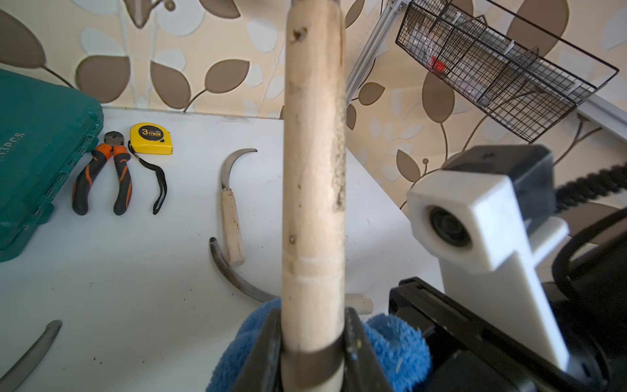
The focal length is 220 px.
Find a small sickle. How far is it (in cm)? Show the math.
Location: (314, 152)
Edges: (282, 195), (345, 196)
Apparent size = √((345 − 282)² + (196 − 195)²) = 63 px
True size ≈ 2.2 cm
Distance = focal length × true size ÷ apparent size = 220 × 2.2 ÷ 63 = 7.7 cm
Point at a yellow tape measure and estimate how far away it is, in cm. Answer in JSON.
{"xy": [151, 138], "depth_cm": 36.8}
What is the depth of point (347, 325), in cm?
8.4
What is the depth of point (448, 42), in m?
0.516
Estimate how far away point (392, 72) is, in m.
0.693
